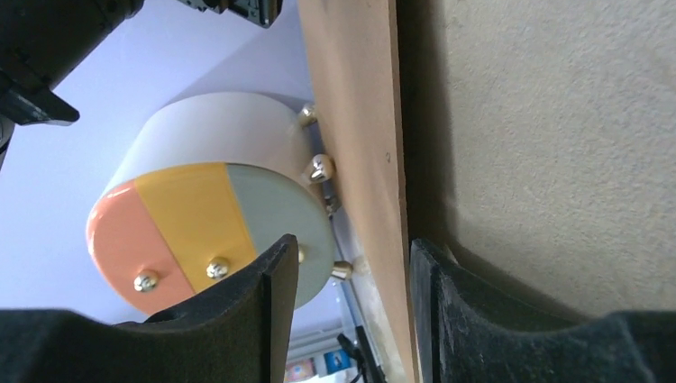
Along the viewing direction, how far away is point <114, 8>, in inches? The range from the camera to point <114, 8> is 7.5 in.
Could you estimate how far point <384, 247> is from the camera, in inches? The camera is separated from point <384, 247> by 8.0 in.
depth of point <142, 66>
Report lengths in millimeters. The camera is separated from point <142, 66> by 443 mm.
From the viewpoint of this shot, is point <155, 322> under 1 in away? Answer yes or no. No.
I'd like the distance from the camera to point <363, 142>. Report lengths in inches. In camera coordinates, point <363, 142> has a depth of 8.2 in.
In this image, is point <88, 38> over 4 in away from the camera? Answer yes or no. Yes.
